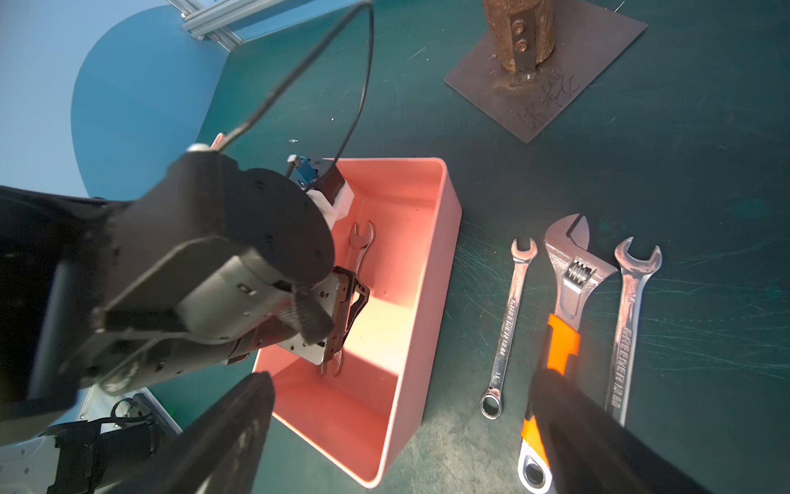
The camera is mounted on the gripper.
fingertip-to-storage box at pixel x=440, y=257 distance (millimeters) = 162
